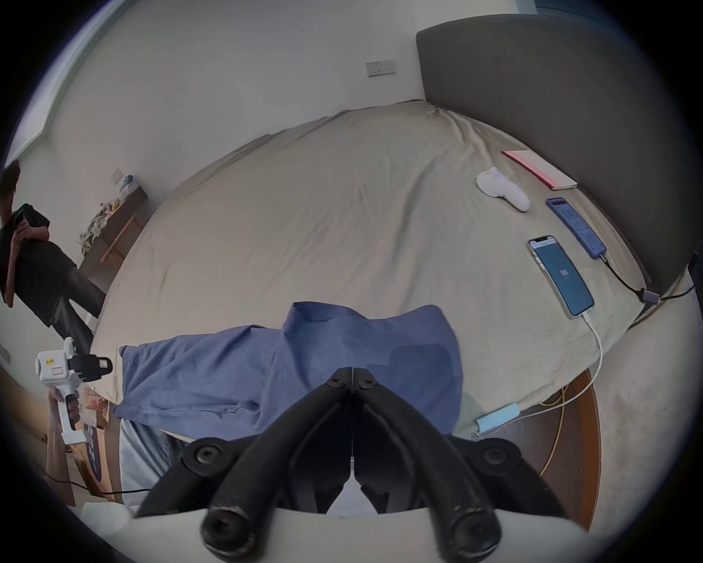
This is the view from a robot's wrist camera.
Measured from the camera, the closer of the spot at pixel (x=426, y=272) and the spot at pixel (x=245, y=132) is the spot at pixel (x=426, y=272).
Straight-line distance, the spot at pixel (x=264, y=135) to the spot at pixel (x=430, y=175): 1236 millimeters.
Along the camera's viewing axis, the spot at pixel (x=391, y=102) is 1004 millimeters out.
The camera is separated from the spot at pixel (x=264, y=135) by 1074 millimeters.
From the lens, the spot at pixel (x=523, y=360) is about 179 millimeters away.
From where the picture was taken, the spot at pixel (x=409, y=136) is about 576 millimeters away.
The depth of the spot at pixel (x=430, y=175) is 414 millimeters.
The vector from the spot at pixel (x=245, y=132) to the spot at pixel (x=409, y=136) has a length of 1126 millimeters.
